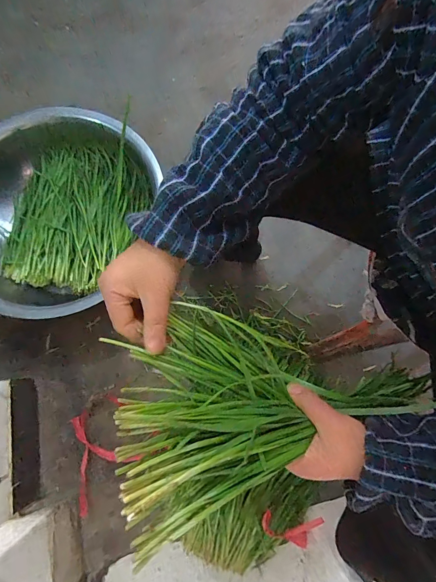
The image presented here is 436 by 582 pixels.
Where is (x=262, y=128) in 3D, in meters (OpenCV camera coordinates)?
(0.042, -0.153, 0.307)

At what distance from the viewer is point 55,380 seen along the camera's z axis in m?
0.781

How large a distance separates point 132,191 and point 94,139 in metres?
0.193

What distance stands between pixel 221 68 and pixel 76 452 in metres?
1.130

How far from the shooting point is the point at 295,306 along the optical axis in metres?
0.832

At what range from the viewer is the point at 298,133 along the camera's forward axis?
31.5 cm

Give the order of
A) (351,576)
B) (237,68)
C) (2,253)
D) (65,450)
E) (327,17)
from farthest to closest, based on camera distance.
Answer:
(237,68)
(2,253)
(65,450)
(351,576)
(327,17)

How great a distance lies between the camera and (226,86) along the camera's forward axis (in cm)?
102.5

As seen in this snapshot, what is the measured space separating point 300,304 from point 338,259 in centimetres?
15.6

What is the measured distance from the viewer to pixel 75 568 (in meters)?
0.648

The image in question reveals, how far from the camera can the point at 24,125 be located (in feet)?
2.560

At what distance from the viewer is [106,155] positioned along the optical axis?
827mm

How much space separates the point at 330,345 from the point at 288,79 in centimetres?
54.5

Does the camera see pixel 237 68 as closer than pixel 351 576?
No

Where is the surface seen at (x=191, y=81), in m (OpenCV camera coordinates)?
(-0.081, -0.641, 0.993)

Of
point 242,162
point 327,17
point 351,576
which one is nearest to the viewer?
point 327,17

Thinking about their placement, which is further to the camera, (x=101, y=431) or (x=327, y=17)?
(x=101, y=431)

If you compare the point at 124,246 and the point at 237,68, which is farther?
the point at 237,68

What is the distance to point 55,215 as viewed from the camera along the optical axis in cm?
79.6

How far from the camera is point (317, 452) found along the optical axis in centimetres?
30.7

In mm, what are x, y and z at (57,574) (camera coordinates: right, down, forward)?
(-290, 511, 616)

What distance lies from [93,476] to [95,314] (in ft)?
1.143

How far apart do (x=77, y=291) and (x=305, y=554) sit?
74.2 cm
